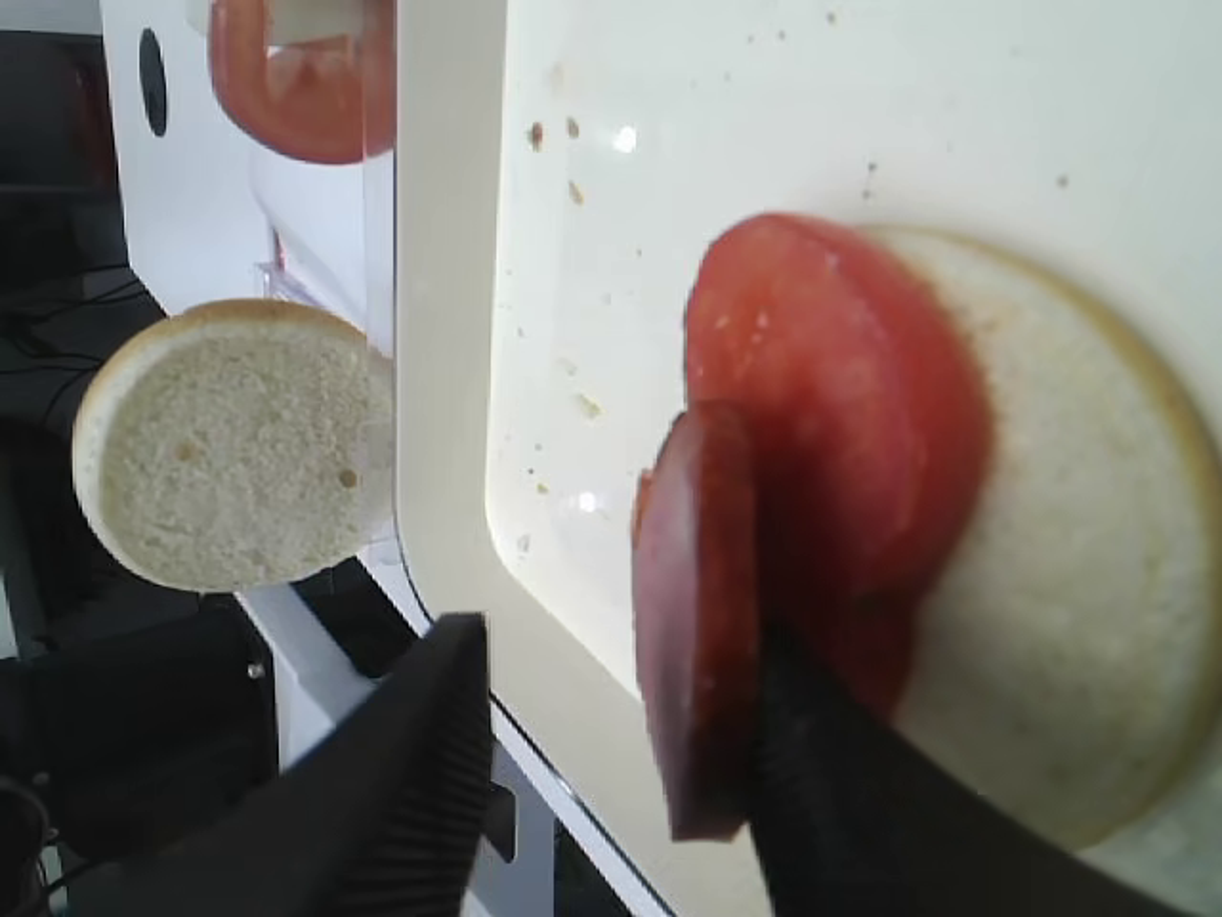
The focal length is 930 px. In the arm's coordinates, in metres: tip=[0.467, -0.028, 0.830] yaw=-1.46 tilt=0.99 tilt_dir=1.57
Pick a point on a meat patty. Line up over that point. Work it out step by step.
Meat patty: at (697, 614)
Spot straight below the gripper: (795, 624)
Gap right in the picture ≈ 0.014 m (measured parallel to the ground, though from here the point appears left of the landing spot)
Gap up in the picture ≈ 0.017 m
Picture right, in the arm's axes = (cos(yaw), sin(yaw)) = (cos(-1.46), sin(-1.46)) = (0.111, -0.994)
Picture up, in the arm's axes = (-sin(yaw), cos(yaw)) = (0.994, 0.111)
Move = gap right · picture right + gap up · picture up = 0.014 · (0.111, -0.994) + 0.017 · (0.994, 0.111) = (0.018, -0.012) m
Target = tip + move = (0.467, -0.028) + (0.018, -0.012) = (0.485, -0.040) m
Length of the move = √(0.018² + (-0.012)²) = 0.022 m
Lined up before the move (within 0.02 m)? 0.022 ≥ 0.02, so no
